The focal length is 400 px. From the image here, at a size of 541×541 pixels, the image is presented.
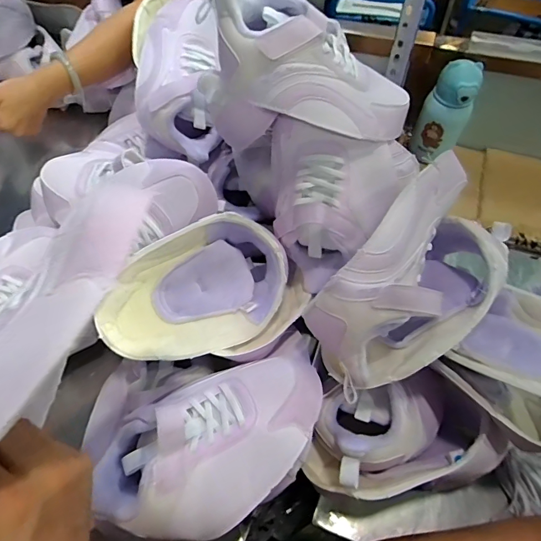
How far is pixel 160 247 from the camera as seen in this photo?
1.521 ft

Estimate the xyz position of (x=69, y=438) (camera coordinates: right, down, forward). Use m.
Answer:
(-0.286, 0.238, 0.567)

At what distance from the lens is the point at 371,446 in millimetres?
389

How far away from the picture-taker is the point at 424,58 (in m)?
0.719

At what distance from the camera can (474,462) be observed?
1.278 feet

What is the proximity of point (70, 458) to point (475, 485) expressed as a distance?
1.486ft

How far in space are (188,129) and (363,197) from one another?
0.900ft

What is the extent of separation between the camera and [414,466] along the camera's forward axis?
1.397 ft

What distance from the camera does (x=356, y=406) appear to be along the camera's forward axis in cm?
43.6

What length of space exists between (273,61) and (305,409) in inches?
12.99

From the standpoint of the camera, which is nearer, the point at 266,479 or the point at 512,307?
the point at 266,479

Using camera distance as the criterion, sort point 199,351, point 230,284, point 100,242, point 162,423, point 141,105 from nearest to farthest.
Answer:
1. point 100,242
2. point 162,423
3. point 199,351
4. point 230,284
5. point 141,105

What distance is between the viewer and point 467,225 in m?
0.406

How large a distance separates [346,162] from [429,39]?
43.4 centimetres

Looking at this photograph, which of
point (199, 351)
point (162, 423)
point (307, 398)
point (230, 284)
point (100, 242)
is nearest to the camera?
point (100, 242)

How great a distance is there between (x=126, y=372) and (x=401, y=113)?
44.4 centimetres

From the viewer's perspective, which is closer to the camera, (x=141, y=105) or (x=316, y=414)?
(x=316, y=414)

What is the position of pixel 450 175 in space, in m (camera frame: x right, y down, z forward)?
(0.176, -0.093, 0.391)

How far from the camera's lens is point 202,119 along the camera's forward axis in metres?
0.558

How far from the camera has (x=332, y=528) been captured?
45.2cm

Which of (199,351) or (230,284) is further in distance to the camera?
(230,284)

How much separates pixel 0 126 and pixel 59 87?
10.5 cm

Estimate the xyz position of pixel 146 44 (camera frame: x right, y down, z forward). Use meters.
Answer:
(-0.176, -0.321, 0.567)
